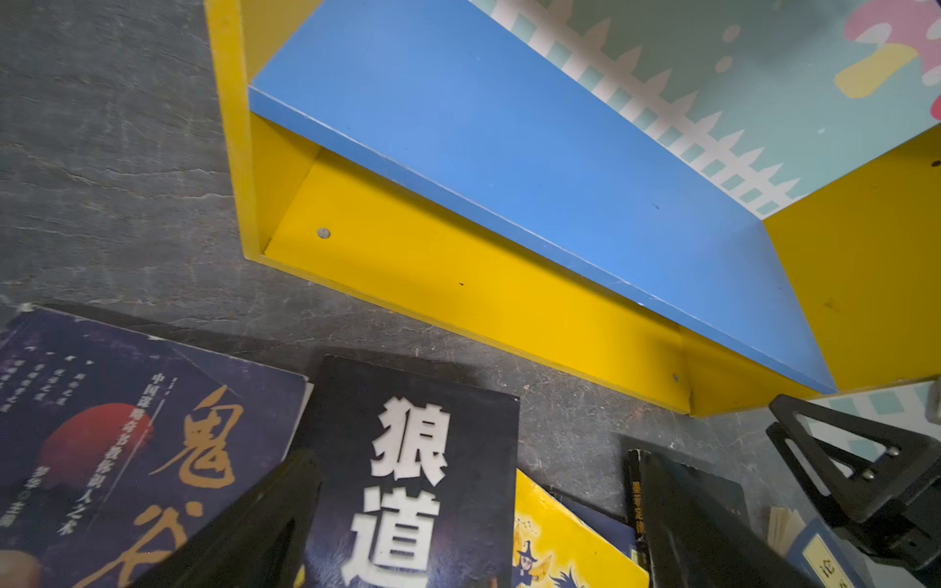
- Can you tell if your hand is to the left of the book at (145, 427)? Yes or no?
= No.
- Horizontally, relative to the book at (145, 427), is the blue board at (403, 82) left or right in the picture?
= right
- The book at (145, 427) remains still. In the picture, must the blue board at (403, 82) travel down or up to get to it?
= down
